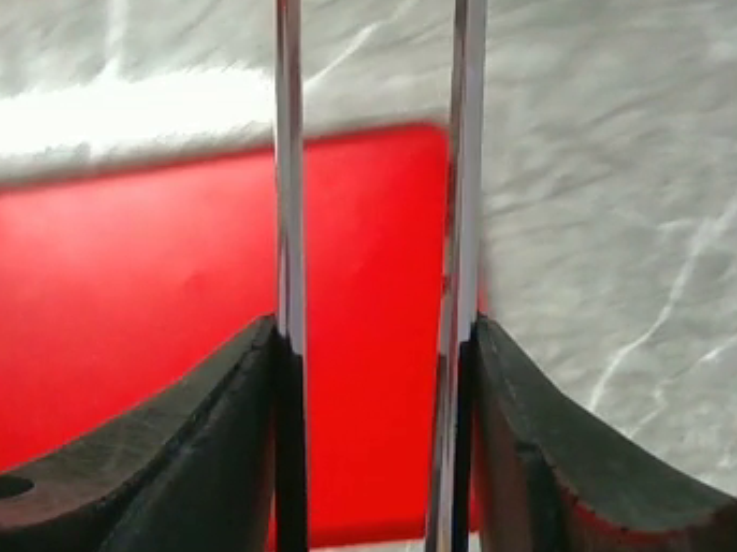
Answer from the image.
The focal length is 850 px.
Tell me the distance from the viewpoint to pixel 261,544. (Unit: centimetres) ~12.9 centimetres
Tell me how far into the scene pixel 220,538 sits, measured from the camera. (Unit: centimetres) ~10.4 centimetres
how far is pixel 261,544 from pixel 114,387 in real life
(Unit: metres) ~0.252 metres
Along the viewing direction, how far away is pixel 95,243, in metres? ~0.328 metres
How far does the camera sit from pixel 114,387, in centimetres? ~36.5 centimetres
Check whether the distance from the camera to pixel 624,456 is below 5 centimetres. no
